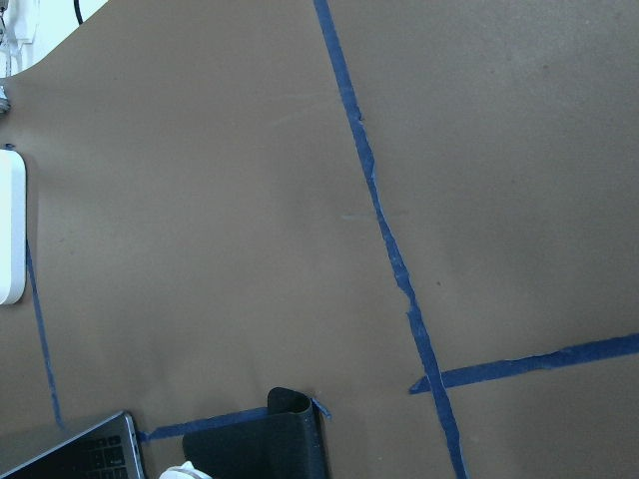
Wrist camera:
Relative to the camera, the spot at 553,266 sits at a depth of 258 mm.
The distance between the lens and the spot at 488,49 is 276 mm.
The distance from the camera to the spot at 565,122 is 256 mm.
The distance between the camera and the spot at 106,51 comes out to 443 mm.
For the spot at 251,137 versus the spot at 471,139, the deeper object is the spot at 251,137.
